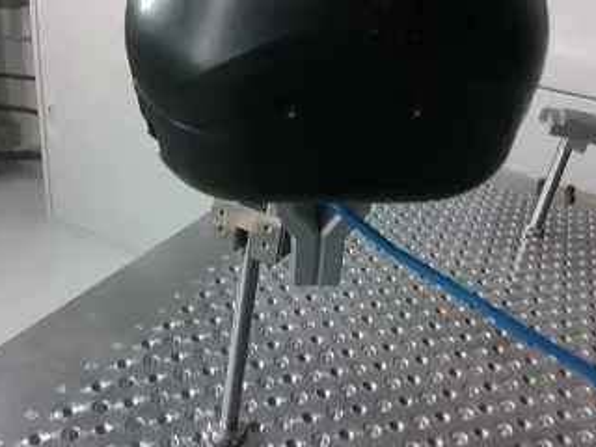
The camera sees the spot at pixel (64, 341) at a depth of 30.8 cm.
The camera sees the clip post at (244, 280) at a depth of 22.8 cm.
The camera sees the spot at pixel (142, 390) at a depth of 28.5 cm.
